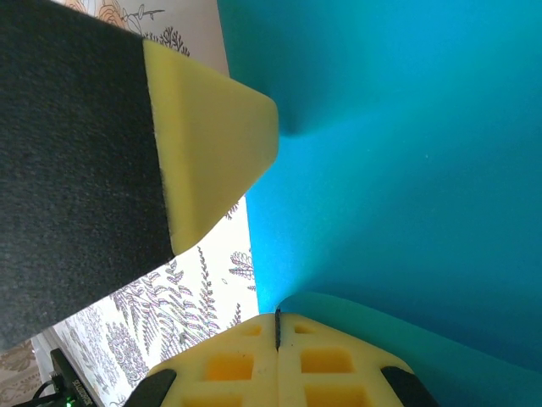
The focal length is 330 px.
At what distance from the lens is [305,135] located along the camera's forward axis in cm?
8.6

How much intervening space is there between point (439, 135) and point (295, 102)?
37mm

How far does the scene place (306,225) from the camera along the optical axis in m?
0.093

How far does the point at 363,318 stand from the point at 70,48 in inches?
3.26

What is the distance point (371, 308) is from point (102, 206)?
0.221 ft

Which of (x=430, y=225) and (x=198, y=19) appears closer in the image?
(x=430, y=225)

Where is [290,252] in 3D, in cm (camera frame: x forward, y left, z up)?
(10.0, -0.5, -1.5)

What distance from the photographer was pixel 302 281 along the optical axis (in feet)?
0.326

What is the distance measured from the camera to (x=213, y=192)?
6.2cm

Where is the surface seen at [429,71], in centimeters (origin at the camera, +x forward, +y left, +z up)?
(6.3, -3.0, 2.5)

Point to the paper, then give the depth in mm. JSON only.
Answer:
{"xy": [406, 170], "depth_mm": 71}

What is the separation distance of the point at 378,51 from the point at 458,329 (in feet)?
0.203

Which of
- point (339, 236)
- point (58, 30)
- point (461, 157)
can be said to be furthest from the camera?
point (339, 236)

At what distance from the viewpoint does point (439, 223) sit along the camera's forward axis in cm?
6.9

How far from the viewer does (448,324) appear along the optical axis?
72 mm

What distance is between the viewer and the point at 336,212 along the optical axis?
8.6 centimetres

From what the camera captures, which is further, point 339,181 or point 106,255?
point 339,181

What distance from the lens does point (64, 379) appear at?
1.290 ft
